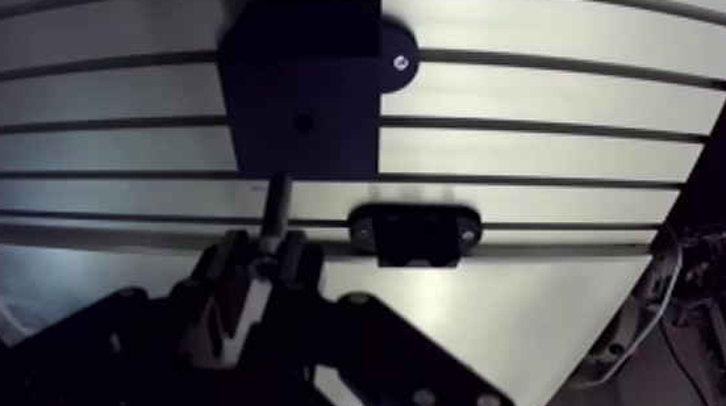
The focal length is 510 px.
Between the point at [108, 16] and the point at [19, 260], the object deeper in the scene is the point at [19, 260].
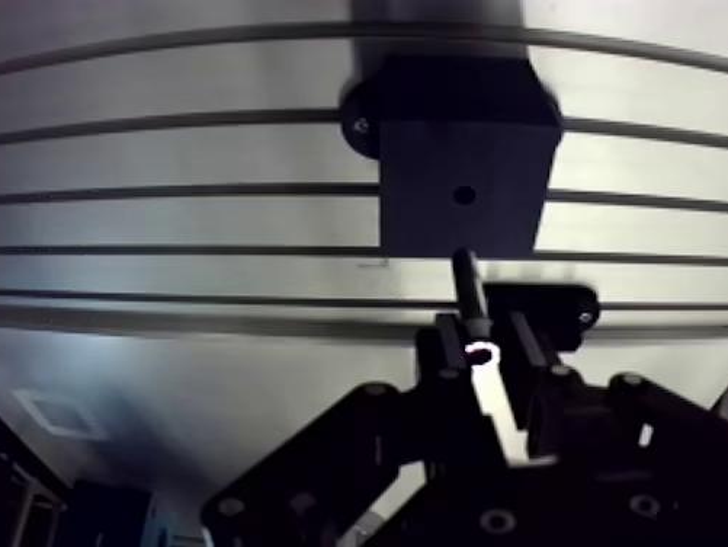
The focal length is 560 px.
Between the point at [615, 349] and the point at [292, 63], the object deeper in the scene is the point at [615, 349].
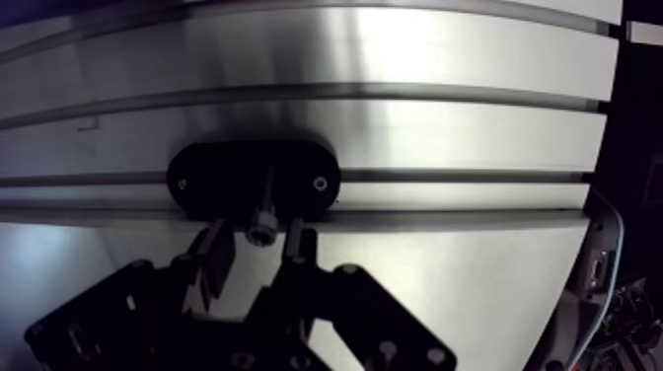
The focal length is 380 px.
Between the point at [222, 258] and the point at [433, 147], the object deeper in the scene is the point at [433, 147].
